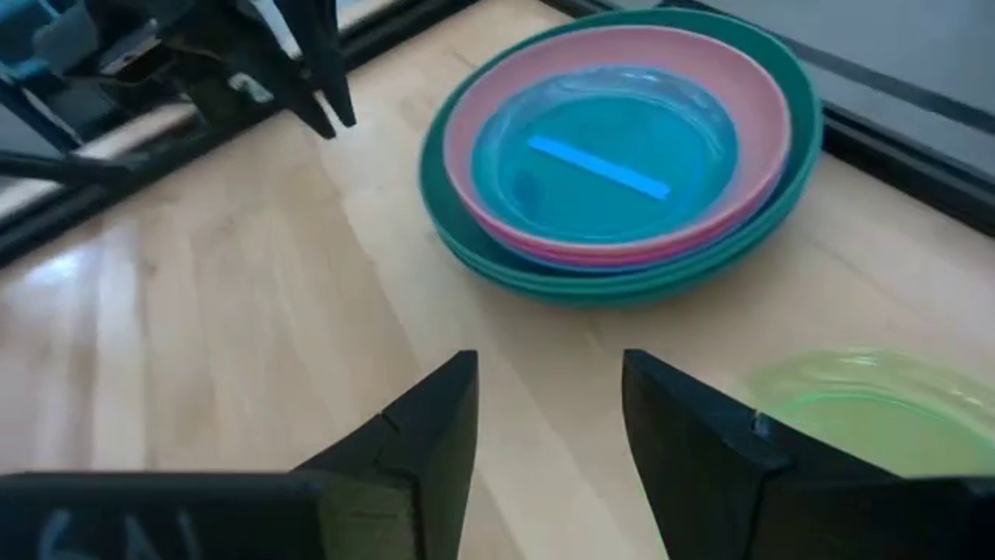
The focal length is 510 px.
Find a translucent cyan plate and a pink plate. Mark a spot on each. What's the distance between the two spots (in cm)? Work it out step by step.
Translucent cyan plate: at (607, 150), depth ≈ 32.2 cm
Pink plate: at (678, 52), depth ≈ 32.6 cm
Gap across the image ≈ 8.1 cm
Depth gap = 32.6 - 32.2 = 0.4 cm
Total distance = √(gap across the image² + depth gap²) = √(8.1² + 0.4²) = 8.1 cm
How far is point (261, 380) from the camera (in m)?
0.35
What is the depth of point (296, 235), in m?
0.43
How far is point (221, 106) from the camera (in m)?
0.55
